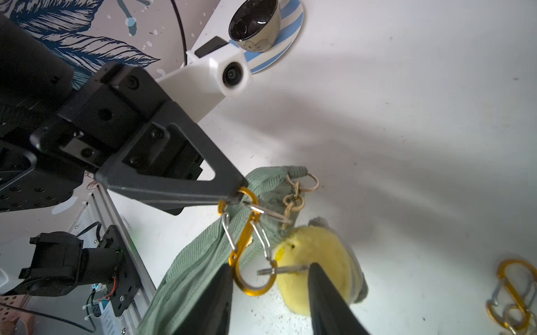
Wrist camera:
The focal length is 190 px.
distance gripper fingertips→the blue-striped plate at (260, 60)?
=> around 15.7 inches
